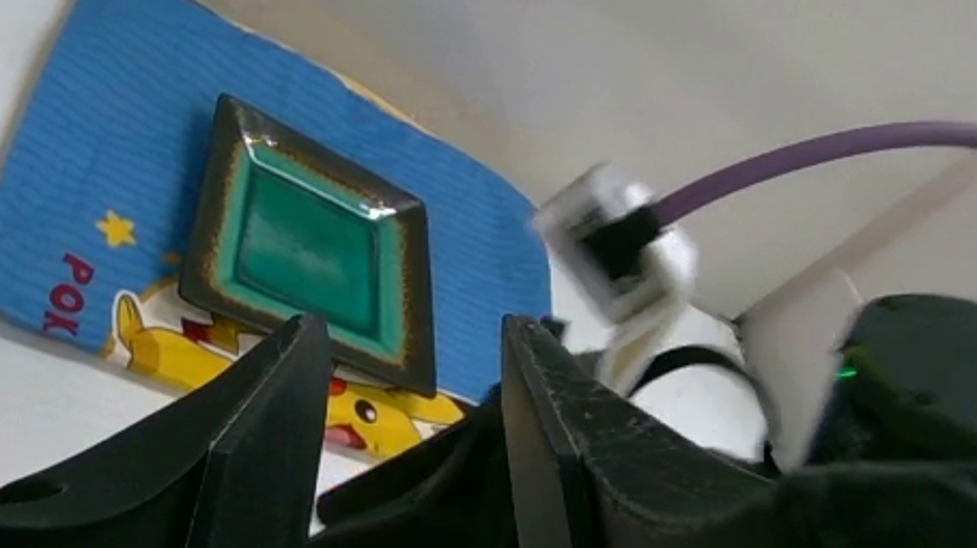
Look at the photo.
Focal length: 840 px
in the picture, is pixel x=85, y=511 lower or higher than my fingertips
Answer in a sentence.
In the picture, pixel x=85, y=511 appears lower than the fingertips.
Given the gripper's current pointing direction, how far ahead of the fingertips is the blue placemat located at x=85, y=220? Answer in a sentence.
Only counting the approach direction, the blue placemat located at x=85, y=220 is forward of the fingertip plane by 25.7 centimeters.
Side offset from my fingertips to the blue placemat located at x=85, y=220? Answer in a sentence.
To line the gripper up with the blue placemat located at x=85, y=220, it needs to move 21.6 centimeters left.
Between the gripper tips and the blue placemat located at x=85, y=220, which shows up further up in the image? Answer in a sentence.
In the image, the blue placemat located at x=85, y=220 appears further up.
